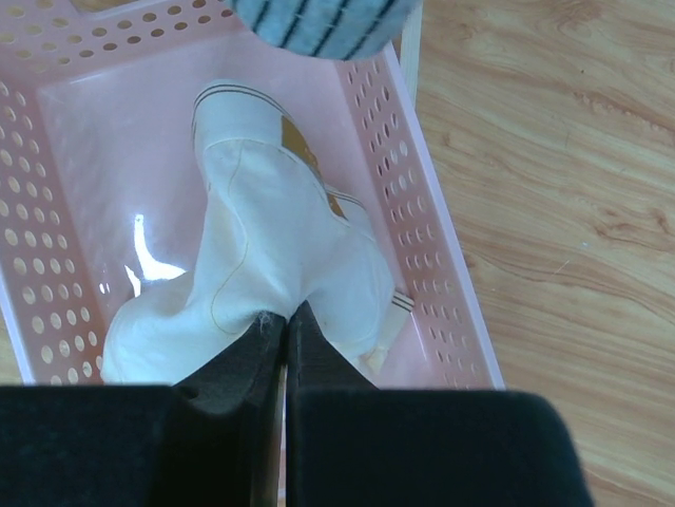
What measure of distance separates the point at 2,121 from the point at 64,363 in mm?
133

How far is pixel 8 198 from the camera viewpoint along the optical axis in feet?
0.706

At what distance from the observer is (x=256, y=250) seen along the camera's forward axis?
14.2 centimetres

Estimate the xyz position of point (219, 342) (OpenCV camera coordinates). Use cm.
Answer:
(-3.7, 2.8, 13.9)

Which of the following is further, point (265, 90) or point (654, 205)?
point (654, 205)

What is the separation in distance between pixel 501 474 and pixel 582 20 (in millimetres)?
379

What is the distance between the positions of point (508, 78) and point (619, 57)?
8.3cm

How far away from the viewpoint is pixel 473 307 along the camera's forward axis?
220 millimetres

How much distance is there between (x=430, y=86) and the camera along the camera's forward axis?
12.18 inches

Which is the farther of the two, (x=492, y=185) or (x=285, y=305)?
(x=492, y=185)

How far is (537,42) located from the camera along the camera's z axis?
32.0 cm

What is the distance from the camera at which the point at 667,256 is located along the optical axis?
327 millimetres

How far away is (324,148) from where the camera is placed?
29.5cm

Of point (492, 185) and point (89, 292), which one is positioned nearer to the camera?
point (89, 292)

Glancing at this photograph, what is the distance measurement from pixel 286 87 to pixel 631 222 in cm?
25.3

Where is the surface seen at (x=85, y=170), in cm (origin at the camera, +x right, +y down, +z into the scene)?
(-16.0, -5.3, 27.6)

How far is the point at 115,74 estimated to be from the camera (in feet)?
0.920

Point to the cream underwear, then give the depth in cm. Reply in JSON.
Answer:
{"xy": [271, 263], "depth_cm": 14.1}
